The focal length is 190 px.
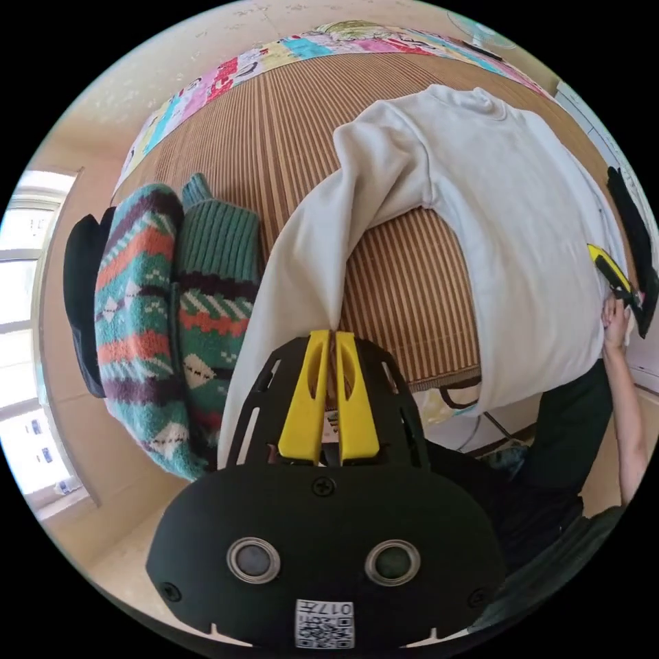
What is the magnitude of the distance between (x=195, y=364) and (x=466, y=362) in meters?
0.308

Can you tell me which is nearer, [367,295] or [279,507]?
[279,507]

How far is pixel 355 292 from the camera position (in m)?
0.215

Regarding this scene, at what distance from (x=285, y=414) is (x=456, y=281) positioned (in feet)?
0.749

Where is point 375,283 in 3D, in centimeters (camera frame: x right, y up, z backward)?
(4.9, 6.0, -21.2)

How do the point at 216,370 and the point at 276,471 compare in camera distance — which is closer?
the point at 276,471

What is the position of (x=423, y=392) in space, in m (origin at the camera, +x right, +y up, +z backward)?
(0.110, -0.068, -0.213)

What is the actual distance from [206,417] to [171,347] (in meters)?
0.085

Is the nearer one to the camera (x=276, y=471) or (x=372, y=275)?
(x=276, y=471)

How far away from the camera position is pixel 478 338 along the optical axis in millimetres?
193

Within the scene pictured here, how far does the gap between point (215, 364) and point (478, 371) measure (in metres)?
0.309

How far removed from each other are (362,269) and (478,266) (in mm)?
140

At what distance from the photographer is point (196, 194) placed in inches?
7.28

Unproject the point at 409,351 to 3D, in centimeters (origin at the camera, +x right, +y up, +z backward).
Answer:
(8.7, -1.7, -21.0)

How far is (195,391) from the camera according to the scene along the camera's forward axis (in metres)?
0.174

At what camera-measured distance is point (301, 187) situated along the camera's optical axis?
0.221 metres

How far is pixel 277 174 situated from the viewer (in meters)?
0.224

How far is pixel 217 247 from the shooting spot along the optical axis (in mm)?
185

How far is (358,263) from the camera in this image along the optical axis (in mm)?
213

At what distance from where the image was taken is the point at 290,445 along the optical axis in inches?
2.45

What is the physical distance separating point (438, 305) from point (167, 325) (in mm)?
301
